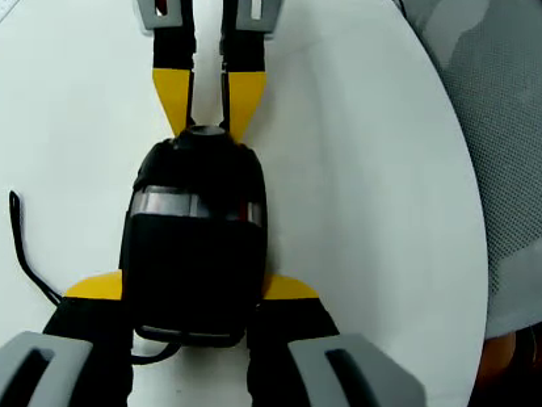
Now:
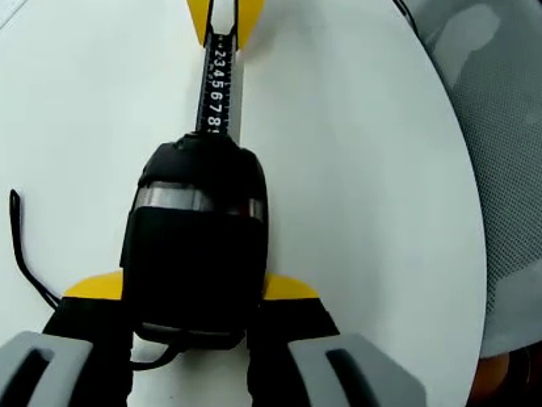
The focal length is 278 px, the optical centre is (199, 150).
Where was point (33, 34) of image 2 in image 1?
[22, 39]
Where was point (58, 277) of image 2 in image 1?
[60, 275]
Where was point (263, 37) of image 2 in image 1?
hidden
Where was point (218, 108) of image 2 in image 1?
moved
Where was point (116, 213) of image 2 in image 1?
[112, 212]
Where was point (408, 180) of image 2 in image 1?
[404, 165]
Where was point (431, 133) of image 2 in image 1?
[425, 117]
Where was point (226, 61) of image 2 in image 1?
moved
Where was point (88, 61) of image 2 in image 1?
[78, 62]
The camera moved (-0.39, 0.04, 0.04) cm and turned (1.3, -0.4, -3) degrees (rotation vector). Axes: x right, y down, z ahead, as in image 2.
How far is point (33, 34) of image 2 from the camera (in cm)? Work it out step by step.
In image 1: (22, 39)
Lens distortion: too large to triangulate
Depth ≈ 27.9 cm
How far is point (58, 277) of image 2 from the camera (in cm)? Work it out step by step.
In image 1: (60, 275)
Lens distortion: too large to triangulate
Depth ≈ 14.6 cm
